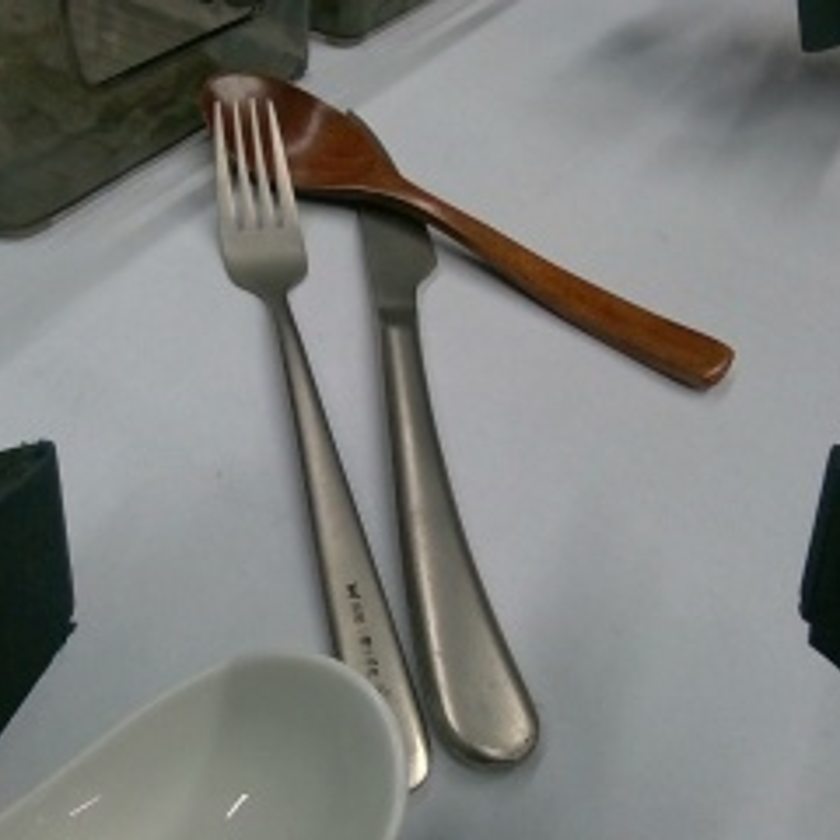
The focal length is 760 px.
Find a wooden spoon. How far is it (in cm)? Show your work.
Pixel: (344, 169)
Opposite edges: (203, 88), (727, 370)
Span in pixels = sqrt((727 - 203)^2 + (370 - 88)^2) = 595 px
Actual span: about 18.0 cm
Distance = focal length * actual span / span in pixels = 760 * 18.0 / 595 = 23.0 cm
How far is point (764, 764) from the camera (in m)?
0.137
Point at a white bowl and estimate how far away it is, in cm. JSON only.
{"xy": [257, 757], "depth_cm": 12.1}
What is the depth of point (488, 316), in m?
0.213
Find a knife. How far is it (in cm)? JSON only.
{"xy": [484, 715], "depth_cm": 13.4}
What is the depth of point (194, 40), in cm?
23.9
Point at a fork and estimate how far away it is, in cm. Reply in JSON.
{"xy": [260, 239], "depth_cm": 22.0}
